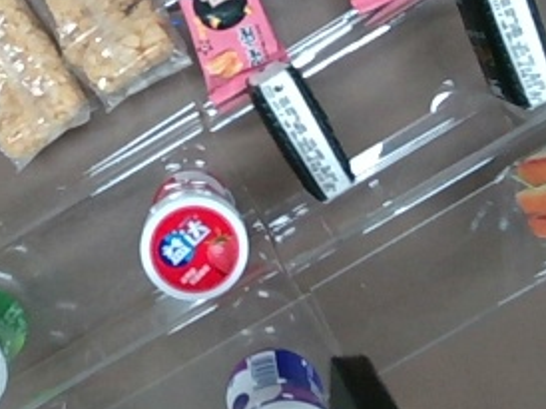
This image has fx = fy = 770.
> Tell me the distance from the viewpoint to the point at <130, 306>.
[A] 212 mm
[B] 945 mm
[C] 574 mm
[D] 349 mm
[C]
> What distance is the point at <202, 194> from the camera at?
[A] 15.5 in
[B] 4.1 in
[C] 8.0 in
[A]
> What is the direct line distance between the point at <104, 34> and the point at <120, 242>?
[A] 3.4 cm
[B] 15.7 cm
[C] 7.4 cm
[B]
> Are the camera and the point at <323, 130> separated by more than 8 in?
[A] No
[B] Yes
[B]
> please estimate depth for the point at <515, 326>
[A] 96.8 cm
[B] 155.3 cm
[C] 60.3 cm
[C]
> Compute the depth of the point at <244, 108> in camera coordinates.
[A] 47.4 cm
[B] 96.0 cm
[A]
